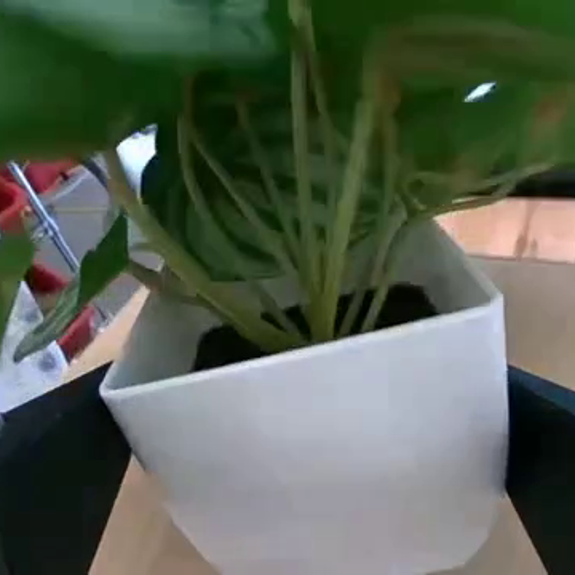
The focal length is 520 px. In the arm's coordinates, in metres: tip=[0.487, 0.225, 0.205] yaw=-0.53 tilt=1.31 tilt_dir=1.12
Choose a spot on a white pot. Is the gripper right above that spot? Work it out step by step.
White pot: pixel (325, 422)
Where the gripper would land: below the picture
Gap right in the picture ≈ 0.004 m
Gap up in the picture ≈ -0.023 m, after correcting for the viewing angle (in raw pixels, the point is above the landing spot)
Picture right, in the arm's axes = (cos(yaw), sin(yaw)) = (cos(-0.53), sin(-0.53)) = (0.863, -0.506)
Picture up, in the arm's axes = (-sin(yaw), cos(yaw)) = (0.506, 0.863)
Move = gap right × picture right + gap up × picture up = 0.004 × (0.863, -0.506) + (-0.023) × (0.506, 0.863) = (-0.008, -0.022) m
Goal = tip + move = (0.487, 0.225) + (-0.008, -0.022) = (0.479, 0.203) m
Distance to move = √((-0.008)² + (-0.022)²) = 0.023 m
Lined up (within 0.02 m)? 0.023 ≥ 0.02, so no
